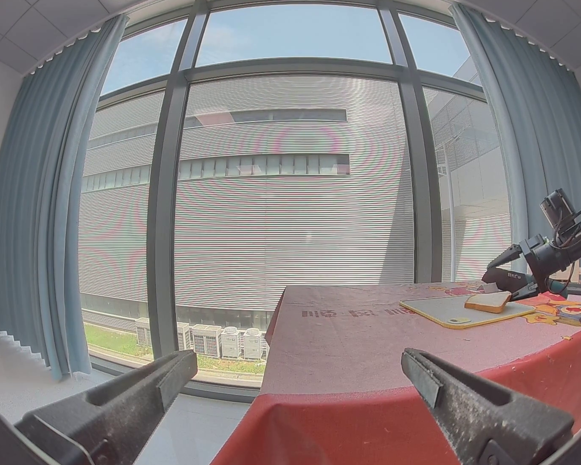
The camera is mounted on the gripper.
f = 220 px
(1) The spot at pixel (265, 148) and the spot at pixel (221, 327): distance? Use metres.
Solution: 1.06
(2) the spot at pixel (216, 135) further than 1 meter from cam
Answer yes or no.
Solution: Yes
(3) Estimate the distance that separates the spot at pixel (476, 176) and the spot at pixel (216, 135). Use metres.
Solution: 1.65
